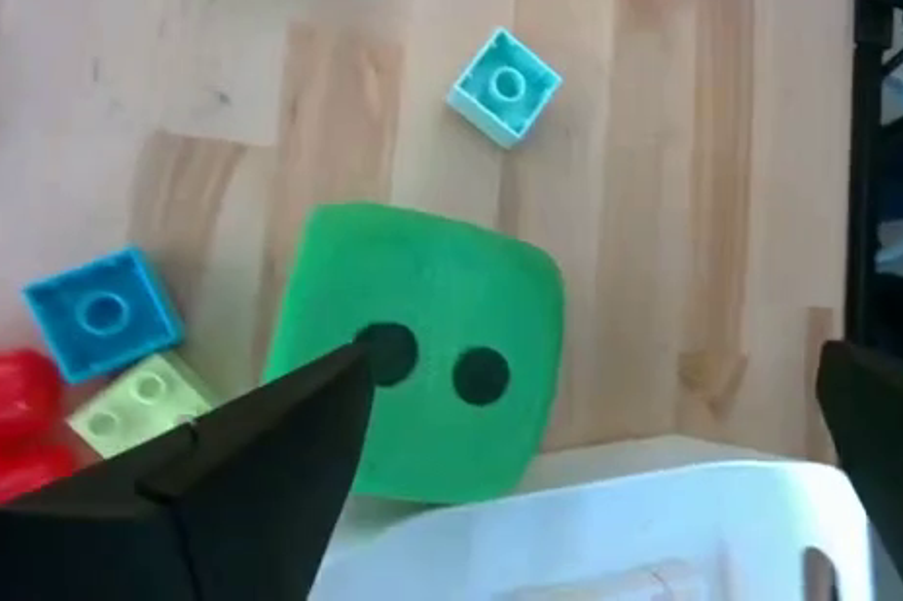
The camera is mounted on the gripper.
Can you confirm the green die near (419, 286) lies to the right of the end effector? Answer: No
Can you confirm the blue brick near (104, 312) lies to the right of the end effector? Answer: No
what's the forward distance to the blue brick near (104, 312) from the fingertips along the tool axis Answer: Roughly 8.0 centimeters
Give me the range from the camera to the green die near (419, 286). Answer: Roughly 17.2 centimeters
